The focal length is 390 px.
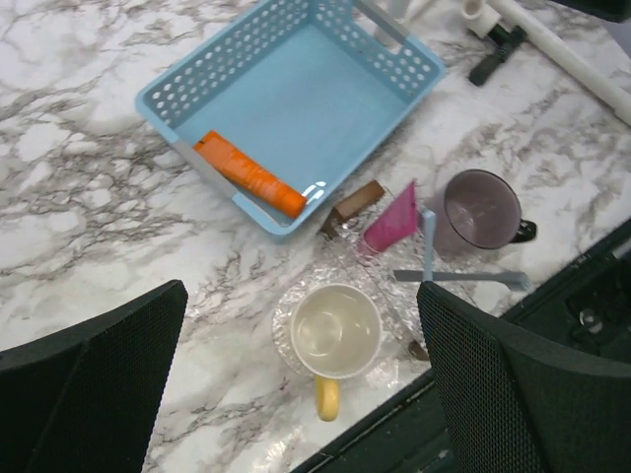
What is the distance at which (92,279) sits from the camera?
0.408 meters

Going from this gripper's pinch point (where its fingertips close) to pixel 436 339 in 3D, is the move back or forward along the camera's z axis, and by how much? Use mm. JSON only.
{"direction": "back", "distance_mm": 19}

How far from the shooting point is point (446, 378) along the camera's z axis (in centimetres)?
12.0

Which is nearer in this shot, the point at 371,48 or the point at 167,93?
the point at 167,93

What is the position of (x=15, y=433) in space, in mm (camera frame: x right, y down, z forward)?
(-54, 34, 67)

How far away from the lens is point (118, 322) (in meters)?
0.101

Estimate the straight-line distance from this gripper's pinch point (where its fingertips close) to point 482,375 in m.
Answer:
0.074

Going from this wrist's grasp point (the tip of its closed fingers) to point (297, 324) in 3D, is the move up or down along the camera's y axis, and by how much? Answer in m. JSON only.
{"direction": "down", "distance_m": 0.063}

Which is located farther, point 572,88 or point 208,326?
point 572,88

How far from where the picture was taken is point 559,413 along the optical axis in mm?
63

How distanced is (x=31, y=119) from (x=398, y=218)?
43.5 cm

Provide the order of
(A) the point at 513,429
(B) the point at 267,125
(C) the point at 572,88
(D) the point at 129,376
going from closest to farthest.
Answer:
(A) the point at 513,429 → (D) the point at 129,376 → (B) the point at 267,125 → (C) the point at 572,88

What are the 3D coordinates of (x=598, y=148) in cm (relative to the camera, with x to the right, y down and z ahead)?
(41.8, -13.9, 56.9)

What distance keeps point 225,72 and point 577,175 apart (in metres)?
0.505

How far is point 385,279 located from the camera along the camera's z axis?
43.4 cm

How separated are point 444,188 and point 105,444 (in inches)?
14.74

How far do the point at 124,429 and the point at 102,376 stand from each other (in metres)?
0.021

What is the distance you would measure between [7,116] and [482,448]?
1.845 ft

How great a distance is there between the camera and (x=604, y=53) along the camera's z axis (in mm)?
626

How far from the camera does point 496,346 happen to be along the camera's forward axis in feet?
0.283

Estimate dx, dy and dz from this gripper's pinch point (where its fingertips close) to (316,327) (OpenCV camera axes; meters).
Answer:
(0.005, 0.077, 0.281)

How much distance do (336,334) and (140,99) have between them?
31.9 cm

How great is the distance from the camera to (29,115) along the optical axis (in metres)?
0.444

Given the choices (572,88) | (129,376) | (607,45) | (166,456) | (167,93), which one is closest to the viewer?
(129,376)

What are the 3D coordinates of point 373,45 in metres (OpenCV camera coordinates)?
(0.070, -0.252, 0.495)

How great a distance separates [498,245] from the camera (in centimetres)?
39.3

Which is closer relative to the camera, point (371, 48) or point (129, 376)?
point (129, 376)
